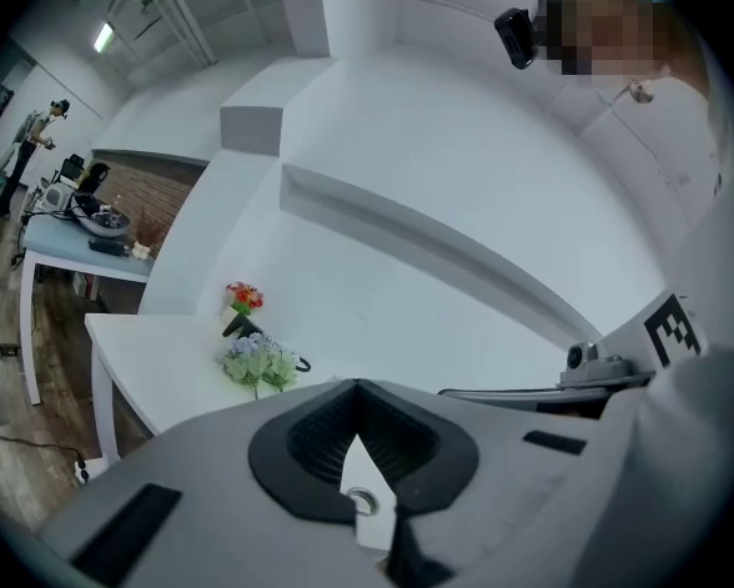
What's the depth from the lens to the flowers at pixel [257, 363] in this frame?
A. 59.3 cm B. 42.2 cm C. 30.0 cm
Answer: B. 42.2 cm
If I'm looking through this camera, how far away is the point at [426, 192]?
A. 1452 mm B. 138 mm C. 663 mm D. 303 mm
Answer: C. 663 mm
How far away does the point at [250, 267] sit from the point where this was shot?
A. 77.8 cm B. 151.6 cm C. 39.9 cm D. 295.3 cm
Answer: A. 77.8 cm
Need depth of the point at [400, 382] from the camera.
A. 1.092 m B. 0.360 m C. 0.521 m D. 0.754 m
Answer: D. 0.754 m
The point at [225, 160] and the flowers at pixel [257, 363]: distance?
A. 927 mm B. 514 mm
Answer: A. 927 mm
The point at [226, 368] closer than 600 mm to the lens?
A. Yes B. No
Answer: A. Yes
